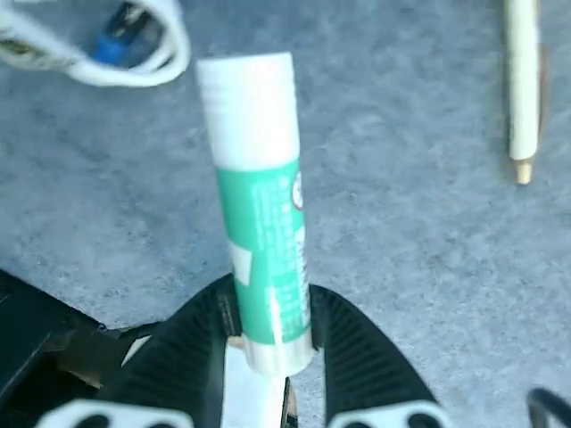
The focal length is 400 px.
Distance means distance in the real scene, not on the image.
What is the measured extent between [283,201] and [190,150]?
0.374 ft

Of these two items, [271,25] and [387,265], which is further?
[387,265]

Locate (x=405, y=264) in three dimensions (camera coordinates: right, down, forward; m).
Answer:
(0.059, 0.027, 0.217)

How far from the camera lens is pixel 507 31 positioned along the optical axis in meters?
0.159

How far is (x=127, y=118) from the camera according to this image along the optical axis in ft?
0.613

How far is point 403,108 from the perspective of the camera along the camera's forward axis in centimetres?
17.9

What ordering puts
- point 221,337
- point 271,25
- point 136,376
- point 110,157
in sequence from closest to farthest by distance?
1. point 136,376
2. point 221,337
3. point 271,25
4. point 110,157

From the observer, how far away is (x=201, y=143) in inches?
7.51

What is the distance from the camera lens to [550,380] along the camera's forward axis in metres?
0.251

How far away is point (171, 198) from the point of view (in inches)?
8.07

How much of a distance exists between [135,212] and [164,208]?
0.016 metres

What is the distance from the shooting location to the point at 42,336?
0.233 m

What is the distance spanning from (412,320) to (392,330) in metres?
0.013

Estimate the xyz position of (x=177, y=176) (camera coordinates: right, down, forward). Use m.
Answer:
(-0.058, -0.019, 0.199)

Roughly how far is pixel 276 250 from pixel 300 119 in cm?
10.1

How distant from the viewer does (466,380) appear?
0.255 meters

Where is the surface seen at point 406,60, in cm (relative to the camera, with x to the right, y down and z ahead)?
(4.6, -6.5, 17.0)

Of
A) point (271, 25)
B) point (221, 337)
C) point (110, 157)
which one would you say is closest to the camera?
point (221, 337)

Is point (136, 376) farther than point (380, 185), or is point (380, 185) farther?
point (380, 185)

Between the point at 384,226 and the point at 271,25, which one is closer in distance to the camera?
the point at 271,25

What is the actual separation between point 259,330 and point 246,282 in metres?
0.015

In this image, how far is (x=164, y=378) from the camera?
3.29 inches

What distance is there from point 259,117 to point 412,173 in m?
0.128
